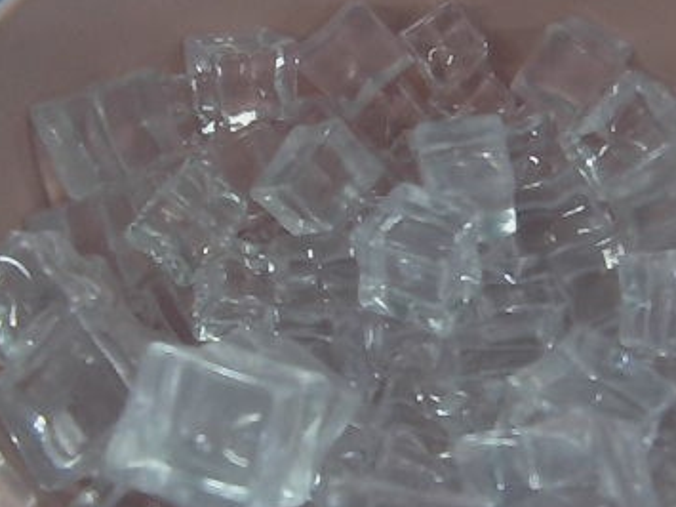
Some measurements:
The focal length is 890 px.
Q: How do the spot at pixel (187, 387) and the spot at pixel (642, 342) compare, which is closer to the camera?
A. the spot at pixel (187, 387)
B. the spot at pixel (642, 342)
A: A
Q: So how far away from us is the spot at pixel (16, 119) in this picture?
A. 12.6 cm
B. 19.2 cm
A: B
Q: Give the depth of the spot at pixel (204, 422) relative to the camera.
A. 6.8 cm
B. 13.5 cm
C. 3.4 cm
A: B
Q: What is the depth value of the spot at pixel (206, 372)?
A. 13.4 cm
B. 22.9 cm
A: A
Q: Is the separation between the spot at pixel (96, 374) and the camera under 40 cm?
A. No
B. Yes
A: B
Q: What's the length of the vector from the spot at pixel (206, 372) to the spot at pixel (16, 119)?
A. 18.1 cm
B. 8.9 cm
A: B
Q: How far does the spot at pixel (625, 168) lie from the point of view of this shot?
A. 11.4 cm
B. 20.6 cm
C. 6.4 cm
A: B
